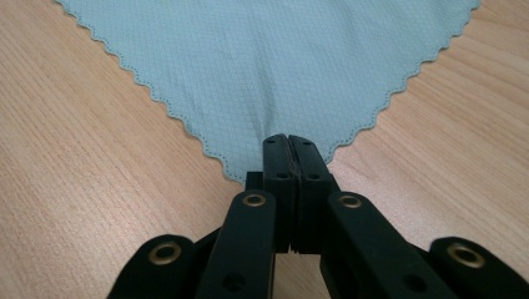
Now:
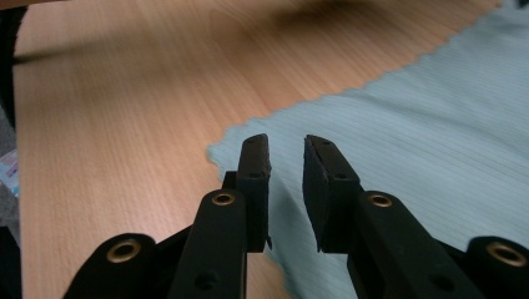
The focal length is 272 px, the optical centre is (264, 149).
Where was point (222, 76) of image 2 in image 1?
out of view
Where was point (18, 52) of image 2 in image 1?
out of view
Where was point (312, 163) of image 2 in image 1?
on the gripper
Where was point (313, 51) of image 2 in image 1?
out of view
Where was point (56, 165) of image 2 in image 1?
out of view
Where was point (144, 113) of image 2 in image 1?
out of view
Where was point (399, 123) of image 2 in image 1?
out of view
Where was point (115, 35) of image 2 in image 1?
out of view
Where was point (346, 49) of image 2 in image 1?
out of view
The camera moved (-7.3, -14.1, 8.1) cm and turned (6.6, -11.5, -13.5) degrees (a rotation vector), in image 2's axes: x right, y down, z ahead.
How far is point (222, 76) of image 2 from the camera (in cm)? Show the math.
Match in image 1: out of view, so can't triangulate
Depth ≈ 16.6 cm
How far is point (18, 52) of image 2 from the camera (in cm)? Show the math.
Match in image 1: out of view, so can't triangulate
Depth ≈ 18.7 cm
